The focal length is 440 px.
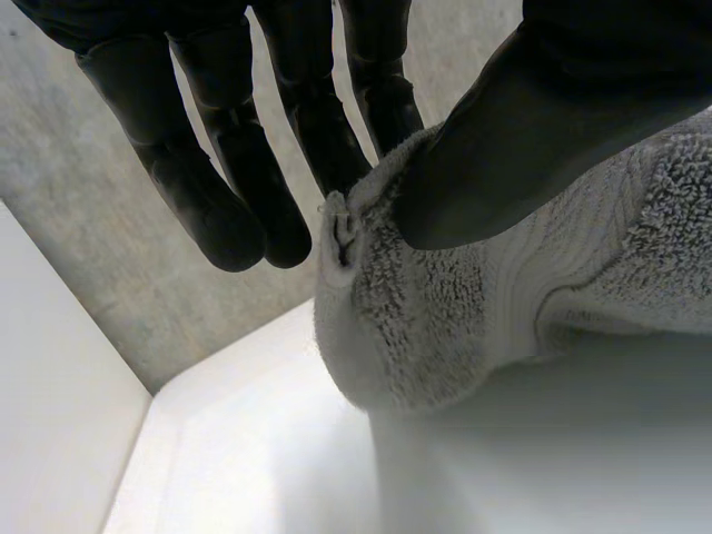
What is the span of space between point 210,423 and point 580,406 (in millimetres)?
366

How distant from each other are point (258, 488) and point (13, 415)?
9.20 inches

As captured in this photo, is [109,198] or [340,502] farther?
[109,198]

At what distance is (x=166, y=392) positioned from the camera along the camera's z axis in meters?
0.611

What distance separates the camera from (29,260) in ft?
1.732

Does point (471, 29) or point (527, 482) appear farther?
point (471, 29)

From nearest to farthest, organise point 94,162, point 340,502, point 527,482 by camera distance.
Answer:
point 527,482, point 340,502, point 94,162

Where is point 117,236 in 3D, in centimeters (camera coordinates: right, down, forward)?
(-32.7, -4.7, 59.2)

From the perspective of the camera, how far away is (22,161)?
1.790 feet

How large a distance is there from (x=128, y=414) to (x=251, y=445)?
24.9cm

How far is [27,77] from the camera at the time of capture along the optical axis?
20.78 inches

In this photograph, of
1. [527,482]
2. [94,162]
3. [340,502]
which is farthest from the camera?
[94,162]

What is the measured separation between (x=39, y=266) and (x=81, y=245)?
57mm

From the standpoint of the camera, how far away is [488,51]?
26.28 inches

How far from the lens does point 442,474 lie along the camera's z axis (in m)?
0.262

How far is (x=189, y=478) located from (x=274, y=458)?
0.320 feet

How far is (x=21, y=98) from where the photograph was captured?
53.1cm

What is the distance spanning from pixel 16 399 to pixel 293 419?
252mm

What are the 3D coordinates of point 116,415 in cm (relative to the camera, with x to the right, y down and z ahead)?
(-28.9, 17.4, 52.1)

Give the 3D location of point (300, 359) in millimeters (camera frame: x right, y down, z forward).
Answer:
(-63, 101, 494)

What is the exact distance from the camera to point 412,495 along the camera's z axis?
0.847 feet

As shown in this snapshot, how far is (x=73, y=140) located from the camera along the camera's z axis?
0.554 m

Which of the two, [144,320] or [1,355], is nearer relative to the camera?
[1,355]
